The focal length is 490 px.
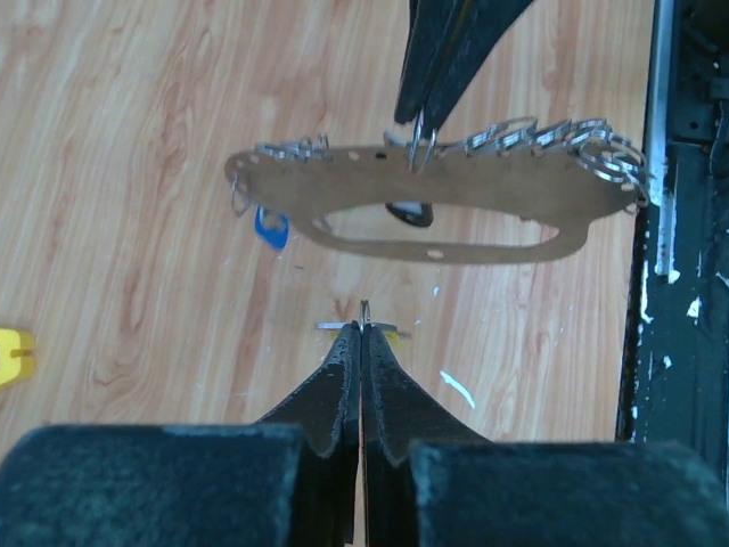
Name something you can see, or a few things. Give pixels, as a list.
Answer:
- blue tag (269,228)

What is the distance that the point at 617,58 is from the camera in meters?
0.392

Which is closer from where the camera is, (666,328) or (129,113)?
(666,328)

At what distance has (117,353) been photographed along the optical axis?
36.9cm

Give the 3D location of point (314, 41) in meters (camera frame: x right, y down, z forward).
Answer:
(-0.041, -0.193, 0.411)

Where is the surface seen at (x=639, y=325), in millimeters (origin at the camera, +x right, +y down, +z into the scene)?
(198, 38, 352)

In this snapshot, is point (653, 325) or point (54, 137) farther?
point (54, 137)

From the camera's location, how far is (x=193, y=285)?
376 millimetres

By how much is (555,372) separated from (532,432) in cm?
4.5

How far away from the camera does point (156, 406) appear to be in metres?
0.359

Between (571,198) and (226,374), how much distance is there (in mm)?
278

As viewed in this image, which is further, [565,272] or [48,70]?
[48,70]

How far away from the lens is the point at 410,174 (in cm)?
16.6

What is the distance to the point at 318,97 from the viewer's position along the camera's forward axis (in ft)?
1.314

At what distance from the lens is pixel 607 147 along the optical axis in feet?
0.494

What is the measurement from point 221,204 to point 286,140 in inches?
2.85

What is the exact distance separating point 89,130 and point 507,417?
1.313 ft

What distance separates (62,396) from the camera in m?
0.365
